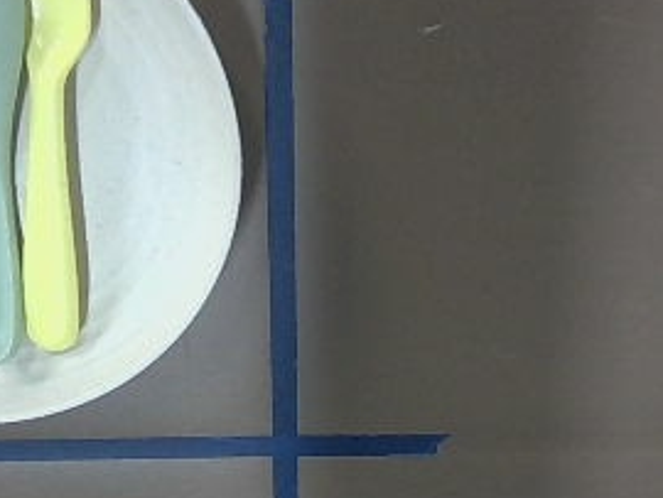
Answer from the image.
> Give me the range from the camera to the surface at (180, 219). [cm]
The surface at (180, 219) sits about 40.1 centimetres away.
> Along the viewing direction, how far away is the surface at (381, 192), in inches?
Looks like 16.2 inches.
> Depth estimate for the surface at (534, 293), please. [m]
That's 0.428 metres.
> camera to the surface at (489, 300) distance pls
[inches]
I'd estimate 16.9 inches.
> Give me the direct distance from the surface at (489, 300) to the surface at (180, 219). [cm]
approx 11.9 centimetres
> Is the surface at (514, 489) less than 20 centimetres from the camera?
No.
